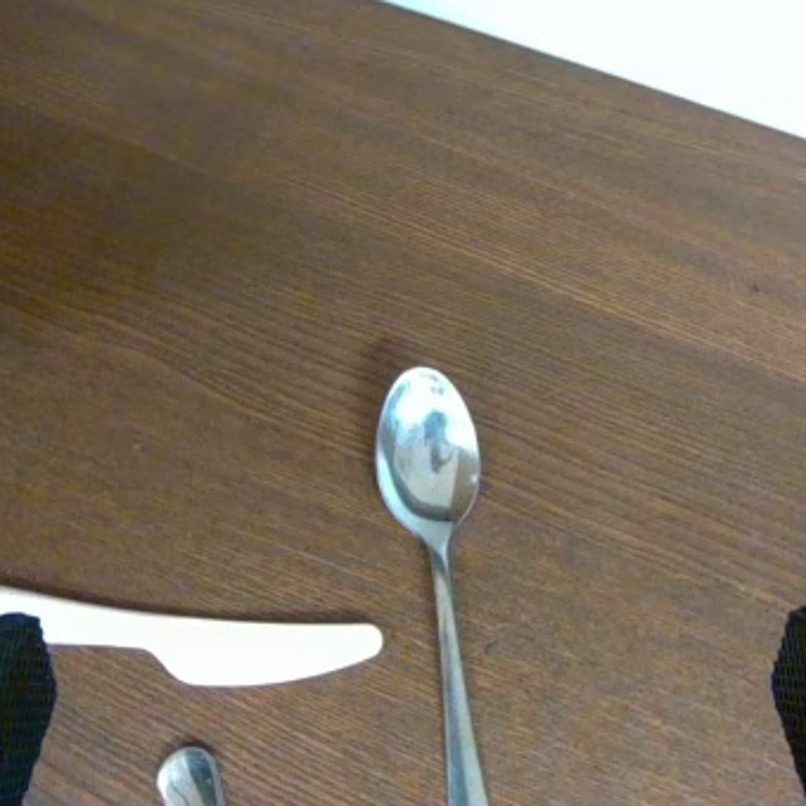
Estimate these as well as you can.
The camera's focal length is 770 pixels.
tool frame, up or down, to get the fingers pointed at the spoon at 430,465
down

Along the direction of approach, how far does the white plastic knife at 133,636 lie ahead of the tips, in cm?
approximately 14cm

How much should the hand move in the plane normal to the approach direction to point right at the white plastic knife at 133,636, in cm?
10cm to the left, 13cm down

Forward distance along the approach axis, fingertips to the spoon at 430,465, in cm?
approximately 18cm

